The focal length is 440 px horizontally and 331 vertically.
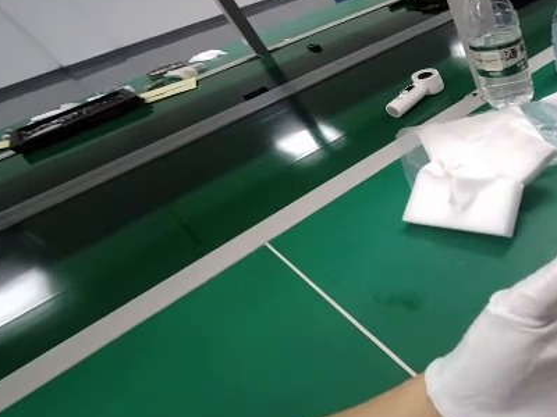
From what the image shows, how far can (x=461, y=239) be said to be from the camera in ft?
1.24

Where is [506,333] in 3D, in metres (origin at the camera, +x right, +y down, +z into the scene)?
(0.098, 0.073, 0.192)

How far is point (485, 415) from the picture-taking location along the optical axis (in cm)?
20.2

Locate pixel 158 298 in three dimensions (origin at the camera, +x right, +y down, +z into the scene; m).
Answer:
(-0.103, 0.105, 0.504)

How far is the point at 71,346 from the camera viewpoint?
1.635ft

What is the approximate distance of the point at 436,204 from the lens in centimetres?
38.0

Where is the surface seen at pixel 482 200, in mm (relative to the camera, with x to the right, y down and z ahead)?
(168, -3, 348)

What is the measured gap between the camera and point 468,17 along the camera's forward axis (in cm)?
41.8

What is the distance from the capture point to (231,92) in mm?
1149

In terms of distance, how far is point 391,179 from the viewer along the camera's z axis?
19.04 inches

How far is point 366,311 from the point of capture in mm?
374

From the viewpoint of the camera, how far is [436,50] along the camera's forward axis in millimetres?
955
